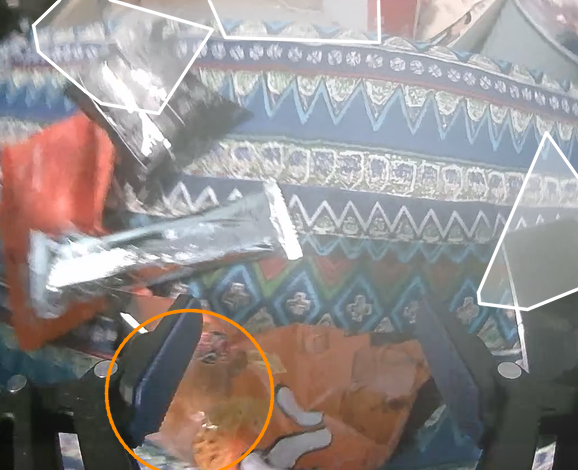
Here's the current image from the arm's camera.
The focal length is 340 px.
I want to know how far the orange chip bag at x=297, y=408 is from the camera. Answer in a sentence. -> The estimated depth of the orange chip bag at x=297, y=408 from the camera is 118 mm.
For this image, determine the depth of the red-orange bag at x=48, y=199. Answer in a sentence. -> Seen from the camera, the red-orange bag at x=48, y=199 lies at a depth of 171 mm.
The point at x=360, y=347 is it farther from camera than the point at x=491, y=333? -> no
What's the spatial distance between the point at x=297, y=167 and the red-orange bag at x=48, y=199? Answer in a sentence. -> The distance of the point at x=297, y=167 from the red-orange bag at x=48, y=199 is about 161 mm.
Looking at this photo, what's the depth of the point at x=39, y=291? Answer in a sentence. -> The image puts the point at x=39, y=291 at a depth of 133 mm.
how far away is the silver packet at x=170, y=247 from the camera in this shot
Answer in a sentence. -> The distance between the lens and the silver packet at x=170, y=247 is 163 mm.
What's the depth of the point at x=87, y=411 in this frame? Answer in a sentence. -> The distance between the lens and the point at x=87, y=411 is 58 mm.
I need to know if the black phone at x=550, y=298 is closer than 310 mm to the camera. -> yes
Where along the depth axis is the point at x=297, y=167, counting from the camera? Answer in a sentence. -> The point at x=297, y=167 has a depth from the camera of 210 mm.
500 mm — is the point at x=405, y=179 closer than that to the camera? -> yes
